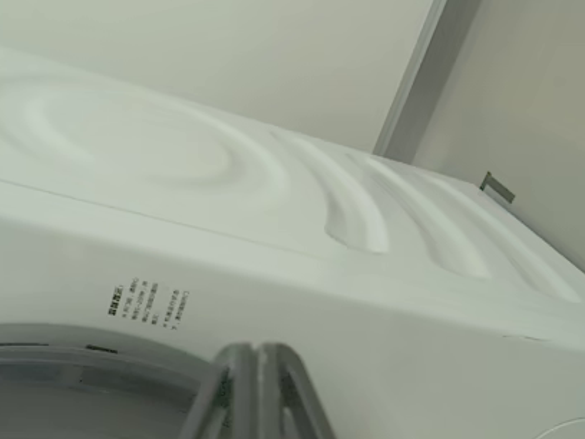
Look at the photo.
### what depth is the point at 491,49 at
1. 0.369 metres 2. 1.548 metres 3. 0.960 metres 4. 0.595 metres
3

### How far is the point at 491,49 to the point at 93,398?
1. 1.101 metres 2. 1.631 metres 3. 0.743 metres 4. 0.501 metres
3

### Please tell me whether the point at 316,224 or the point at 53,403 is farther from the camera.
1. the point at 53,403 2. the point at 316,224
2

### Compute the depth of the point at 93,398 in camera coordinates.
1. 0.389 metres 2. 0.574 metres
1

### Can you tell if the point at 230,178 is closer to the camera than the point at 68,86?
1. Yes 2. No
1

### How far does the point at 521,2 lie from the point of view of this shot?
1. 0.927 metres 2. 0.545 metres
1

